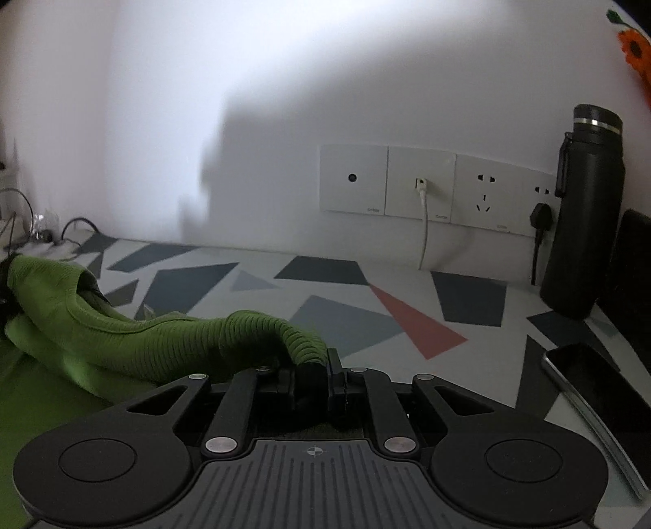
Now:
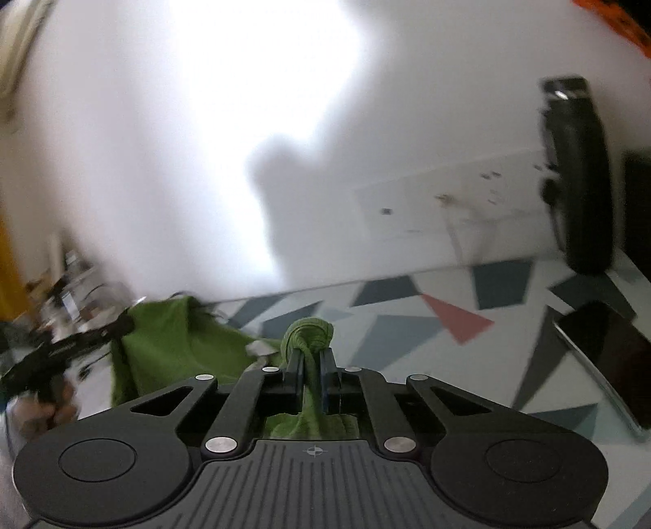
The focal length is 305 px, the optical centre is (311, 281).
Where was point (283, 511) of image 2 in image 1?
on the gripper
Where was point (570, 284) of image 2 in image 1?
[550, 321]
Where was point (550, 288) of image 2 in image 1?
[530, 319]
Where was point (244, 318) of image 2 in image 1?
[137, 262]
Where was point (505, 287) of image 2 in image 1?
[476, 304]
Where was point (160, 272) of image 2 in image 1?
[70, 190]
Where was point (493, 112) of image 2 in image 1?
[511, 116]
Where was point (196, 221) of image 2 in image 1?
[126, 135]
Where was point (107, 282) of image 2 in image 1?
[17, 187]
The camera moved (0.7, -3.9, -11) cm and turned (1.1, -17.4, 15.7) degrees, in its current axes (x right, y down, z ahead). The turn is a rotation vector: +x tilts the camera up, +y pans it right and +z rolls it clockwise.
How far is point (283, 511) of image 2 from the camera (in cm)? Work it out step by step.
Same point in image 1: it moves with the camera, so can't triangulate
Depth by eye ≈ 3.9 cm
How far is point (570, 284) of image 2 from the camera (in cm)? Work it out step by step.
Same point in image 1: (550, 321)
Lens distortion: too large to triangulate
Depth by eye ≈ 27.7 cm
